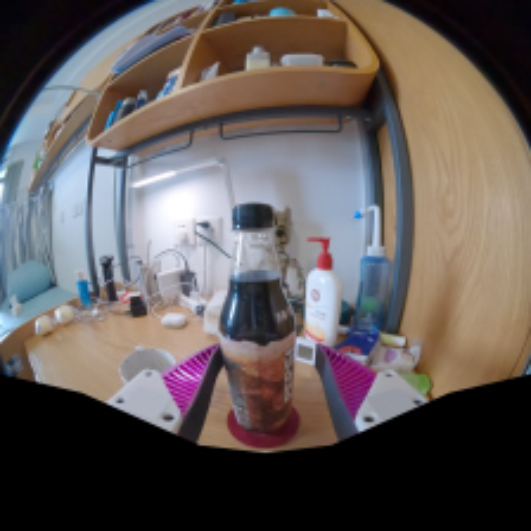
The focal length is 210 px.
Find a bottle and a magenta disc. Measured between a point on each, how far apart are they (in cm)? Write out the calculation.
Bottle: pixel (257, 321), depth ≈ 13.6 cm
Magenta disc: pixel (254, 439), depth ≈ 16.9 cm
Gap across the image ≈ 16.1 cm
Depth gap = 16.9 - 13.6 = 3.3 cm
Total distance = √(gap across the image² + depth gap²) = √(16.1² + 3.3²) = 16.4 cm
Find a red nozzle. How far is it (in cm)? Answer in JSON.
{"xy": [325, 259], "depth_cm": 34.1}
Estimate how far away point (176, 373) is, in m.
0.098
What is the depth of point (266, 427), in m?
0.163
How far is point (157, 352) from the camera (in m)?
0.237
